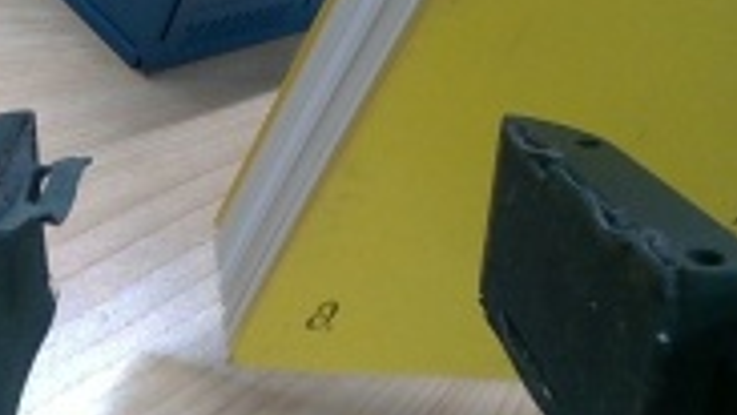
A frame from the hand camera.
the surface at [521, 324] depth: 11 centimeters
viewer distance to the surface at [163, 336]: 23 centimeters
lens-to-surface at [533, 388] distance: 11 centimeters
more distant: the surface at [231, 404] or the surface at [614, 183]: the surface at [231, 404]
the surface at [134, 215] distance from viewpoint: 25 centimeters
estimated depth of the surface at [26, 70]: 27 centimeters
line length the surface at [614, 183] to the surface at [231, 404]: 15 centimeters
